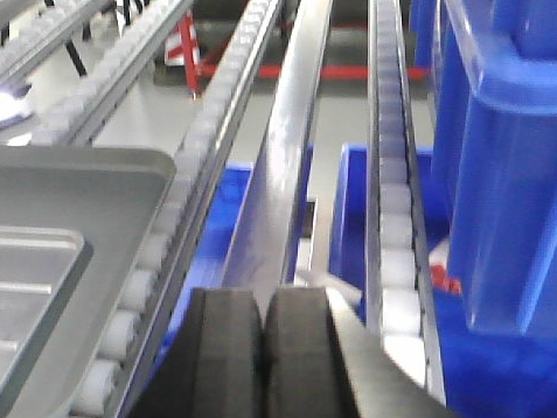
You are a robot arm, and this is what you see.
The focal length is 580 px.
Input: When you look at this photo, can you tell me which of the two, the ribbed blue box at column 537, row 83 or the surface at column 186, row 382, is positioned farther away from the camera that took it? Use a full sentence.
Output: For the ribbed blue box at column 537, row 83 versus the surface at column 186, row 382, the deeper object is the ribbed blue box at column 537, row 83.
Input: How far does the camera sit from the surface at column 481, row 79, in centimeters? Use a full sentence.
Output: The camera sees the surface at column 481, row 79 at a depth of 23.5 centimeters.
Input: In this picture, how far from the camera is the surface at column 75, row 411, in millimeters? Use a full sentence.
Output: The estimated depth of the surface at column 75, row 411 from the camera is 307 millimeters.
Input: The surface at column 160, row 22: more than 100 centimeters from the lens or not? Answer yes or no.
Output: no
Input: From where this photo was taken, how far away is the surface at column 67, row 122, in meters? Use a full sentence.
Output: The surface at column 67, row 122 appears at a camera distance of 0.561 meters.
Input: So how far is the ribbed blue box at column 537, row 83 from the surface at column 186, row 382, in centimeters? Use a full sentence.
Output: The distance separating the ribbed blue box at column 537, row 83 and the surface at column 186, row 382 is roughly 19.1 centimeters.
